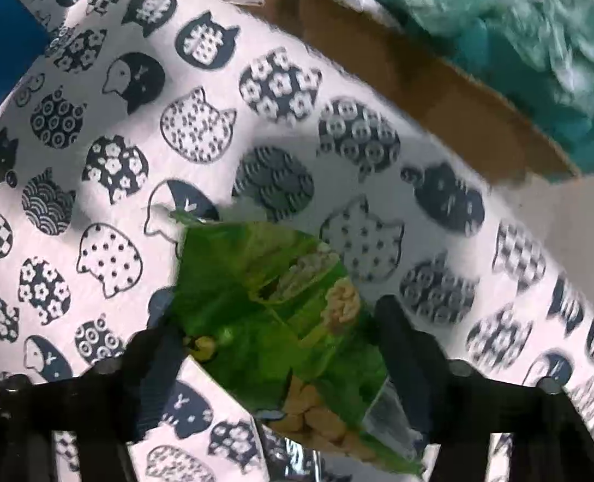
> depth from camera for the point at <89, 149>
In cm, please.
Roughly 15.9 centimetres.
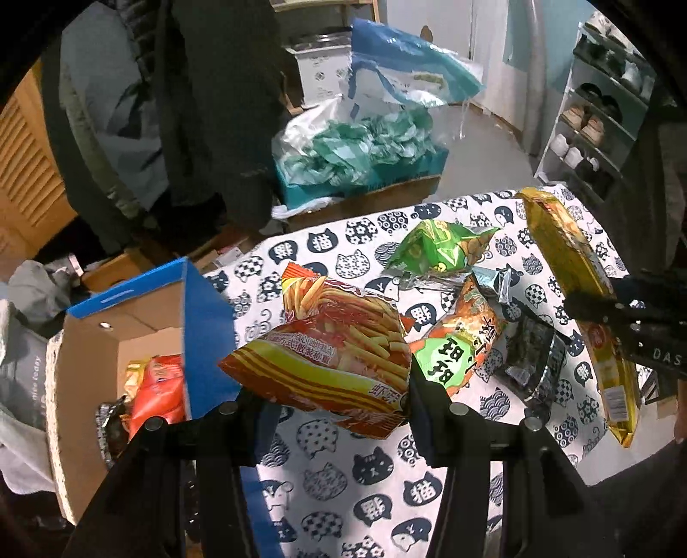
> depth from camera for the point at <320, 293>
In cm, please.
Roughly 11.3 centimetres.
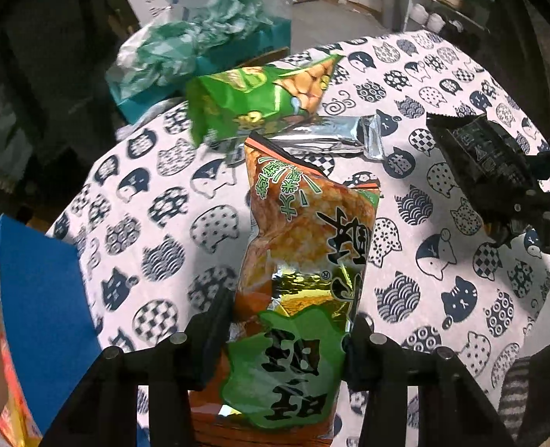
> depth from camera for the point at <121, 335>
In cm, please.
Roughly 15.3 centimetres.
